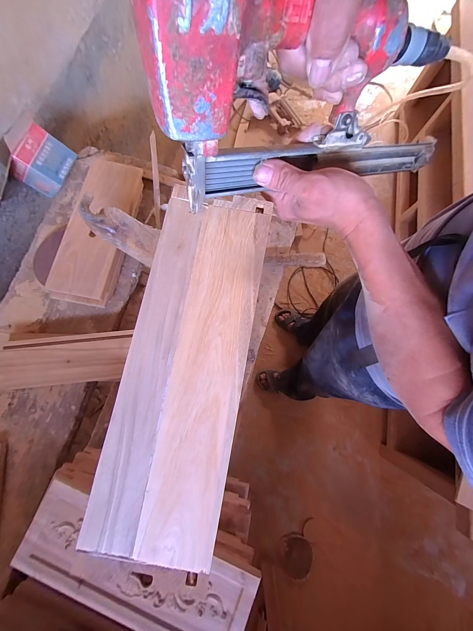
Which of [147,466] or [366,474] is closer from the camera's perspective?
[147,466]

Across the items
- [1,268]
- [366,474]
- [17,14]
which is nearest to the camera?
[17,14]

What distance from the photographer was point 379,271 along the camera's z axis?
0.245 metres

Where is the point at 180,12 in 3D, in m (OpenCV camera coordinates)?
(-0.029, -0.159, 0.126)

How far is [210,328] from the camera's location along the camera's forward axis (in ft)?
0.759

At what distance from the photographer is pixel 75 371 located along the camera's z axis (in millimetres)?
552

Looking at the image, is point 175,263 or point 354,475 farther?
point 354,475

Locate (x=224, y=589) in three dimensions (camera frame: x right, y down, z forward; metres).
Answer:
(-0.019, 0.436, 0.380)

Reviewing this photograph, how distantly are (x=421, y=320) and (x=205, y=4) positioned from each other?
0.285 m

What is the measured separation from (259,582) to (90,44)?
4.571ft

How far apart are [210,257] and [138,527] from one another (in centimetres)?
24.6

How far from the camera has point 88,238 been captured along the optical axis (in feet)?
1.913

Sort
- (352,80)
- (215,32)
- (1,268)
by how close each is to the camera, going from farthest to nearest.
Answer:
1. (1,268)
2. (352,80)
3. (215,32)

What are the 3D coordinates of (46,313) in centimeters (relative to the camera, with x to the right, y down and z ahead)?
(-48.4, -0.6, 60.8)

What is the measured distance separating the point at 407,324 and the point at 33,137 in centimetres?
87.3

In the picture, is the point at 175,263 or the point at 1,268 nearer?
the point at 175,263

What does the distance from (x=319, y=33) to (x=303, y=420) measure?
1350mm

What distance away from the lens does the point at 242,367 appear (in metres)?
0.224

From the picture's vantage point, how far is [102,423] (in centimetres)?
57.4

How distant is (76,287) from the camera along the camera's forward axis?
556mm

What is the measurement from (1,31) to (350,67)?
0.824 meters

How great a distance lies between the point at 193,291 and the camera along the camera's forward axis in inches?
9.29

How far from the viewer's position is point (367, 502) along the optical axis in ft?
4.010
